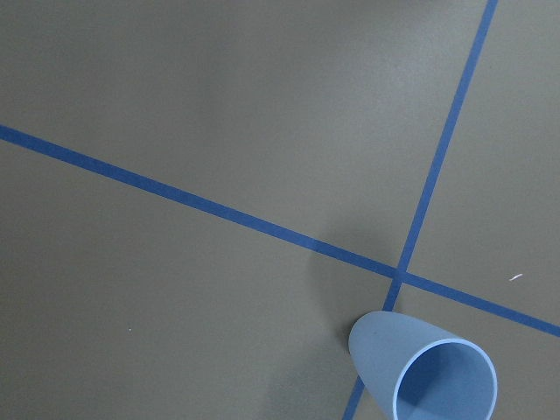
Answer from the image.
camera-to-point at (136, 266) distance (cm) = 32.4
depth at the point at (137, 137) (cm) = 31.9
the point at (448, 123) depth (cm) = 37.5
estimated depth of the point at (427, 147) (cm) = 37.1
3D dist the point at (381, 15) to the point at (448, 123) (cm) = 11.4
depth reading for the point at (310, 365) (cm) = 35.9
